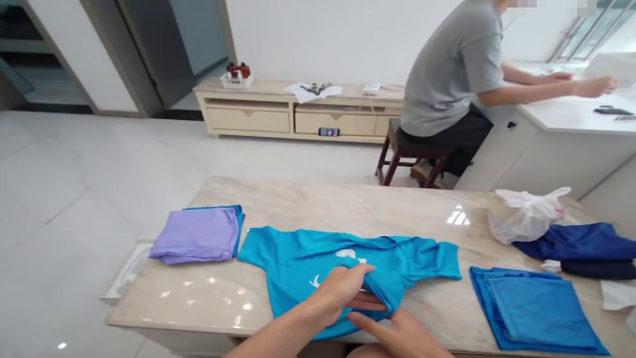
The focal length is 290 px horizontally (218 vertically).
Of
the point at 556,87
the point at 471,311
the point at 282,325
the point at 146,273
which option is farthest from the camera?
the point at 556,87

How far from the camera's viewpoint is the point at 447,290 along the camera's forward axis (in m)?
0.655

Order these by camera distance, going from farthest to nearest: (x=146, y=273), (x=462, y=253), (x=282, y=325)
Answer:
(x=462, y=253)
(x=146, y=273)
(x=282, y=325)

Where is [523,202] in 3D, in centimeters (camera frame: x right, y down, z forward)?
(55.7, 8.8, 79.6)

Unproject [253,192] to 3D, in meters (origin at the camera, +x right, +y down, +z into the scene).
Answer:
(-0.225, 0.068, 1.028)

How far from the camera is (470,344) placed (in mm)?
523

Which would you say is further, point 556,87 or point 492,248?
point 556,87

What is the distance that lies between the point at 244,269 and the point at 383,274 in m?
0.423

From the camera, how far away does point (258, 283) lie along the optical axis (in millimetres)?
653

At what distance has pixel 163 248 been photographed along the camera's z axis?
27.88 inches

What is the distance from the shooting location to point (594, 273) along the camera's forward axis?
70.8 cm

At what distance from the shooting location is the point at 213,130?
2.286 meters

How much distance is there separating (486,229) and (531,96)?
26.33 inches

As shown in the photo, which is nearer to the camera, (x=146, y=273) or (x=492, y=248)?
(x=146, y=273)

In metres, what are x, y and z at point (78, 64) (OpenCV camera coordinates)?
(-1.770, -1.069, 2.467)

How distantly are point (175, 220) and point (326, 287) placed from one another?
63.5 cm

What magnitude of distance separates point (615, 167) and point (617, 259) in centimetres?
59.7

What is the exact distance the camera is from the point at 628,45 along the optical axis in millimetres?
1931

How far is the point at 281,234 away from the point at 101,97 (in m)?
2.693

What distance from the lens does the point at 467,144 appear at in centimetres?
147.3

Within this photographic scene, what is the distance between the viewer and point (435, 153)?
150.4 centimetres

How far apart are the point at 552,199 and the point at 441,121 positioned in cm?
74.3

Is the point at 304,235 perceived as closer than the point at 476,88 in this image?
Yes
